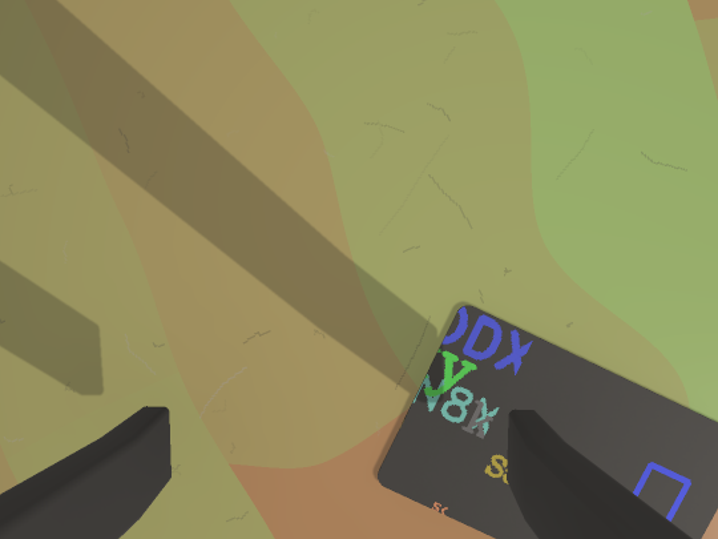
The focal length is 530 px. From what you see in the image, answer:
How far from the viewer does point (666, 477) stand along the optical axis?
5.51 inches

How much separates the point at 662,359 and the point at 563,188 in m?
0.053

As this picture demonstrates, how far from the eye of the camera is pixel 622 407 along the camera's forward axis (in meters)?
0.138

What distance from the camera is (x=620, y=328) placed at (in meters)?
0.137

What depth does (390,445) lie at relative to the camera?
14.3cm

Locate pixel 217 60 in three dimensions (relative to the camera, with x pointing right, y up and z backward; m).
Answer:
(-0.036, 0.053, -0.133)

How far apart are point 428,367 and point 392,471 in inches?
1.16

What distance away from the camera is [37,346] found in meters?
0.144

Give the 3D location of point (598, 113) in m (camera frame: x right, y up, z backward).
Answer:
(0.061, 0.040, -0.130)

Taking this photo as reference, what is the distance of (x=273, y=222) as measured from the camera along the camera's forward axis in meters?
0.137

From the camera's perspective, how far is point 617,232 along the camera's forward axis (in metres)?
0.134

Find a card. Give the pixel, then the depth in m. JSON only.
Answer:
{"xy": [579, 403], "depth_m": 0.139}

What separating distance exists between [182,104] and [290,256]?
0.047m

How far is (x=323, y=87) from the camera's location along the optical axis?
132mm
